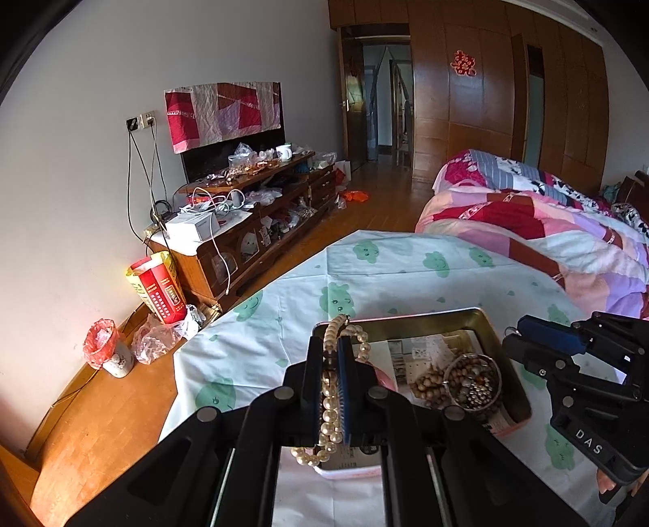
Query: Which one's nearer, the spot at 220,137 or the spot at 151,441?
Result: The spot at 151,441.
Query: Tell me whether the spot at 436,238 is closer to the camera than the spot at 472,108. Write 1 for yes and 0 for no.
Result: 1
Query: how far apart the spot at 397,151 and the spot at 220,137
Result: 377.9 centimetres.
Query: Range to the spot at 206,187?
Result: 109.9 centimetres.
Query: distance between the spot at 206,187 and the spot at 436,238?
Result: 112.2 centimetres.
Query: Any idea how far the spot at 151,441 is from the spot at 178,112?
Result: 143.5 centimetres.
